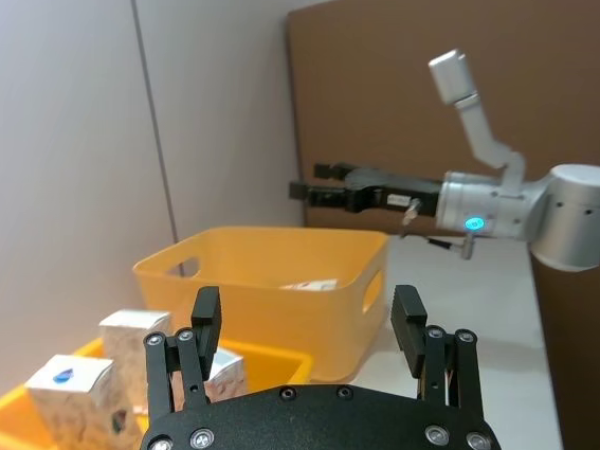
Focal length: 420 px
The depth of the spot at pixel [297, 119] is 970 millimetres.
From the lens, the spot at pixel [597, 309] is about 755 millimetres away.
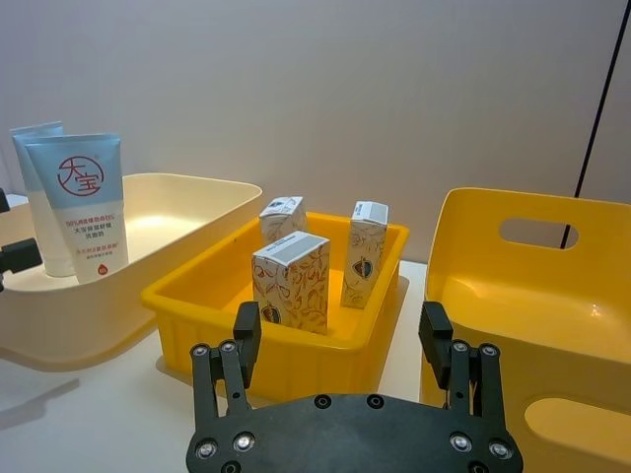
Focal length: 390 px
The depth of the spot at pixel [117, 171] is 385 millimetres.
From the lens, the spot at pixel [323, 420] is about 115 millimetres away.
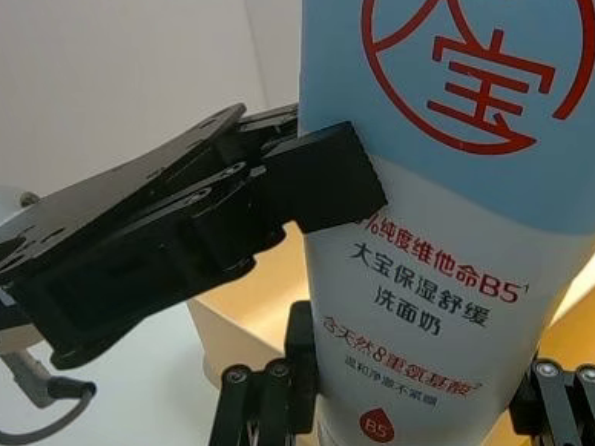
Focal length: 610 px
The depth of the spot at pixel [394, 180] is 114 millimetres.
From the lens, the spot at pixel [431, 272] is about 116 millimetres away.
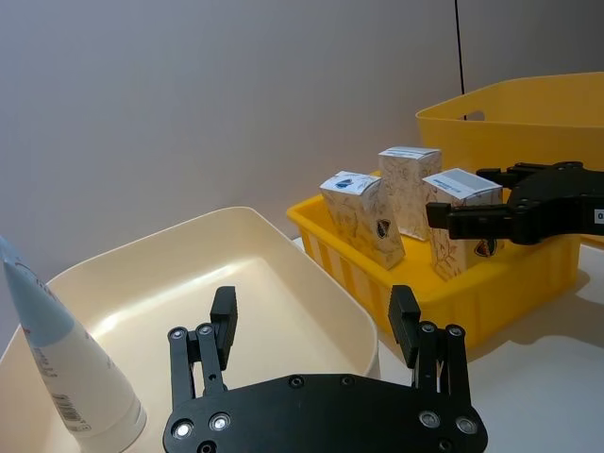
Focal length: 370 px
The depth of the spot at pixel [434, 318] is 244 millimetres.
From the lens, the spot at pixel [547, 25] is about 595 millimetres away.
